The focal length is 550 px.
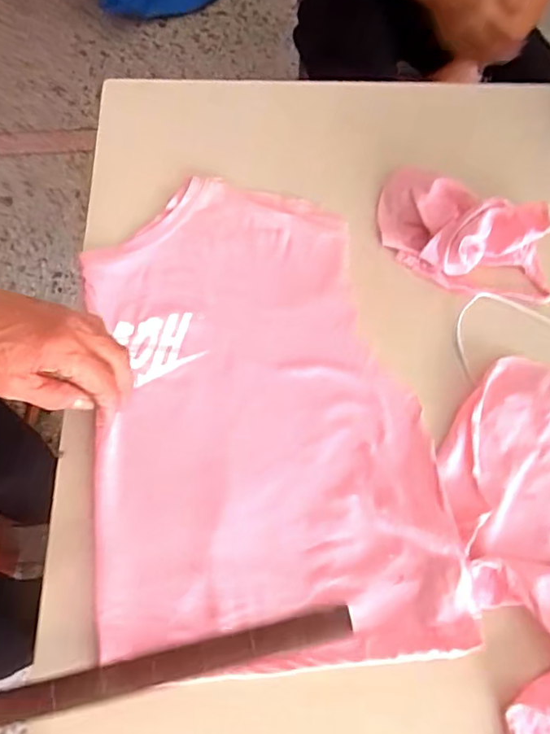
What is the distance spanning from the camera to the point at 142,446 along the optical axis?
17.72 inches

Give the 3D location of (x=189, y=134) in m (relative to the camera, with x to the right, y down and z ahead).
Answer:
(-0.084, -0.230, 0.535)

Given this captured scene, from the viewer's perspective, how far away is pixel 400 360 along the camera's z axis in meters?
0.473

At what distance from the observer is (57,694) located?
1.148ft

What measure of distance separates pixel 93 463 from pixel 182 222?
0.231 meters

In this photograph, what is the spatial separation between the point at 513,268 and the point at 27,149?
1205 mm

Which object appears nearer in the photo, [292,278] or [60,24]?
[292,278]

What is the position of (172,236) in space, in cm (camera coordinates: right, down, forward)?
(-9.5, -12.1, 50.3)

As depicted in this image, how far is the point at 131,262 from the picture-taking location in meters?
0.493

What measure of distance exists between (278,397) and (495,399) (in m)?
0.183

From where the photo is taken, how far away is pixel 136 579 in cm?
41.2

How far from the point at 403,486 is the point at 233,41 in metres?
1.327

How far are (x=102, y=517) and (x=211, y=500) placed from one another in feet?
0.283

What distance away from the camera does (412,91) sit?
0.568 meters

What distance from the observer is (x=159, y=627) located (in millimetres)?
401

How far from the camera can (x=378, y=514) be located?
0.431m

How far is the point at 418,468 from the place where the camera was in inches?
17.37

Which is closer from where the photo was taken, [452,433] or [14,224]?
[452,433]

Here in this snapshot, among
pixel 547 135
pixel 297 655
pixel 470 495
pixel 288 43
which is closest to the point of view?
pixel 297 655

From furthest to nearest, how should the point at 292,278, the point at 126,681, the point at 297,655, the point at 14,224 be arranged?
the point at 14,224
the point at 292,278
the point at 297,655
the point at 126,681

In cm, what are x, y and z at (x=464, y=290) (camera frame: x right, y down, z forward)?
(17.2, -6.9, 49.8)

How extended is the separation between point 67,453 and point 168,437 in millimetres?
83

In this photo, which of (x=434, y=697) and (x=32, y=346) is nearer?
(x=32, y=346)
